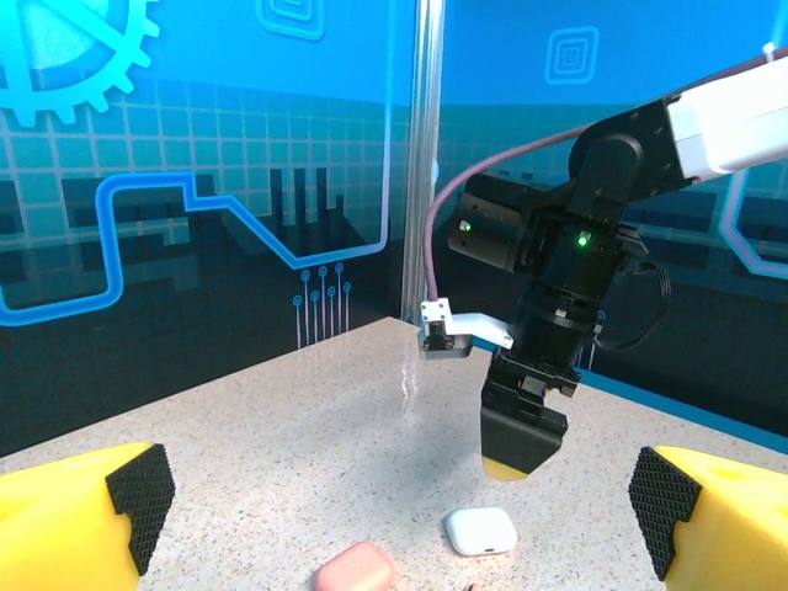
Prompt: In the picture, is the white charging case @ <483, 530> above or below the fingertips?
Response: below

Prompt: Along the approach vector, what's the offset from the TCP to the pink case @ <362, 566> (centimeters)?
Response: 17.1cm

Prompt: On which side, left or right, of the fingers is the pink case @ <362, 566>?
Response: left

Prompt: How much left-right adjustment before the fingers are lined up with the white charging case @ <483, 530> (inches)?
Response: right by 2.9in

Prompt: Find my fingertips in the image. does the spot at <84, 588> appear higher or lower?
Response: lower

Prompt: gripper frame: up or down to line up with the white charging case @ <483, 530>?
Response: down

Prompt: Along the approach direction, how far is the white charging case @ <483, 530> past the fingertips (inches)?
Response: 8.4in

